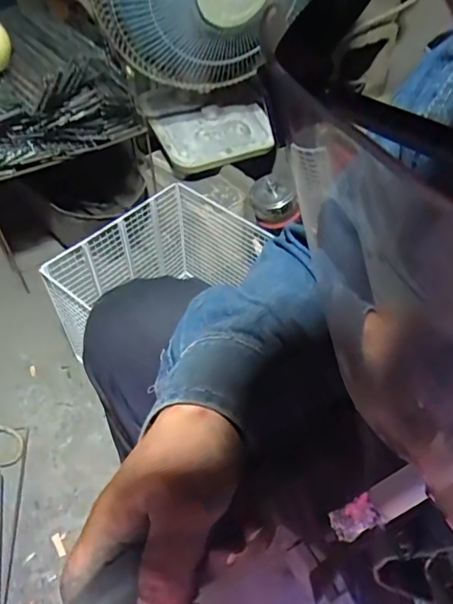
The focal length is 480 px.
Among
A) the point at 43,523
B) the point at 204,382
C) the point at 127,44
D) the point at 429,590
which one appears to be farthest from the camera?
the point at 127,44

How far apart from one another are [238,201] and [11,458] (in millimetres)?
631

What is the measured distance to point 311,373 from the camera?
1.096ft

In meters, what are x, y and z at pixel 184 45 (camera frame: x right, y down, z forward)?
(-0.070, -0.425, 0.799)

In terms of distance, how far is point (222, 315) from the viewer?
0.339 metres

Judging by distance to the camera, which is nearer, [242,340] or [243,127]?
[242,340]

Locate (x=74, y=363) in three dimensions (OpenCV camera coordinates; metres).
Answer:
(-0.292, 0.118, 0.928)

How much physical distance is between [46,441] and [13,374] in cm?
14.8

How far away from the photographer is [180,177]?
1.030 m

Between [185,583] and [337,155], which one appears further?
[337,155]

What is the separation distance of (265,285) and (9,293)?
2.666 feet

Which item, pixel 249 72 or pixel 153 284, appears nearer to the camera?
pixel 153 284

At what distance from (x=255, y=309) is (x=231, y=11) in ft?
2.027

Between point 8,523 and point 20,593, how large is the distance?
100 millimetres

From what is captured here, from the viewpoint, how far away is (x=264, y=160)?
101.5 centimetres

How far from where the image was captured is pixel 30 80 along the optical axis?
0.887 metres

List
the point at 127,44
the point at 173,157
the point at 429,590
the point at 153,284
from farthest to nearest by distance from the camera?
the point at 173,157 → the point at 127,44 → the point at 153,284 → the point at 429,590

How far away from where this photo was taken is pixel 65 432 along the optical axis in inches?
33.17

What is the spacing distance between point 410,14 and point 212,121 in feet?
1.458

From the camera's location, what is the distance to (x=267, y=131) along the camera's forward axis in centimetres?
99.8

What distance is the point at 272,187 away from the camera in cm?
80.7

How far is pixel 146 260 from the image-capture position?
0.970m

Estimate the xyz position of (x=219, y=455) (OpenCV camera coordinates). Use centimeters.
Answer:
(-0.3, 7.9, 24.8)
